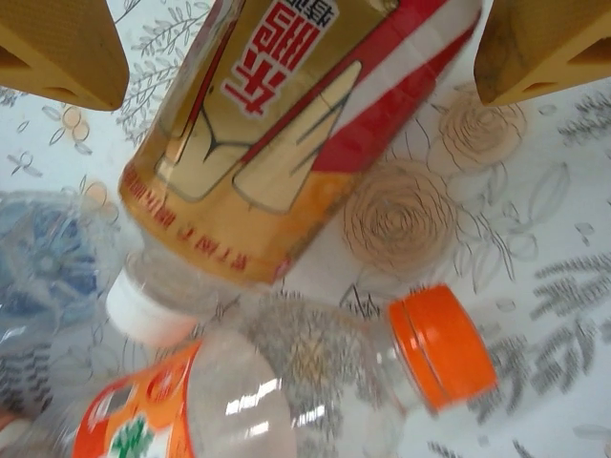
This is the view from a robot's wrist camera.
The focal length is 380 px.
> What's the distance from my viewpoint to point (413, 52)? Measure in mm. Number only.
80
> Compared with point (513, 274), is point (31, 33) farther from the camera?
No
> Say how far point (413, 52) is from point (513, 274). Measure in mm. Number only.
85
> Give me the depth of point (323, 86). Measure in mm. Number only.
80
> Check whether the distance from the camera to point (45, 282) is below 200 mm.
Yes
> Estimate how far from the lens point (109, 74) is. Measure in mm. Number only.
86
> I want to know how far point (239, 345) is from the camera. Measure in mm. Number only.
110
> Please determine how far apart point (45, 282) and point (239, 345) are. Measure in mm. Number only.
82
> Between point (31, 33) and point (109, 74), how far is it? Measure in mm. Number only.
24
